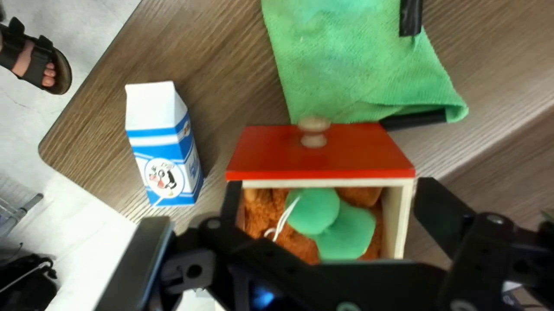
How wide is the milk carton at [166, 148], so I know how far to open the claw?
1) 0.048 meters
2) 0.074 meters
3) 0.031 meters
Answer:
1) 0.048 meters
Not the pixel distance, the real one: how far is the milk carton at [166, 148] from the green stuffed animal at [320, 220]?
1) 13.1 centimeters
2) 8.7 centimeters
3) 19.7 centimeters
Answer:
1) 13.1 centimeters
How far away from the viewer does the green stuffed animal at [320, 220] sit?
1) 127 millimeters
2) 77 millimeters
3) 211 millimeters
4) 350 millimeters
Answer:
3) 211 millimeters
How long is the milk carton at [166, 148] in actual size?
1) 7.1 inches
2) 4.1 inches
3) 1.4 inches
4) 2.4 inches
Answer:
2) 4.1 inches
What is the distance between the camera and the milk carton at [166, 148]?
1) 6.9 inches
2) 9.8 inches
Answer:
2) 9.8 inches
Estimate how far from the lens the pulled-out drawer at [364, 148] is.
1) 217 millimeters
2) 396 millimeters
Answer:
1) 217 millimeters
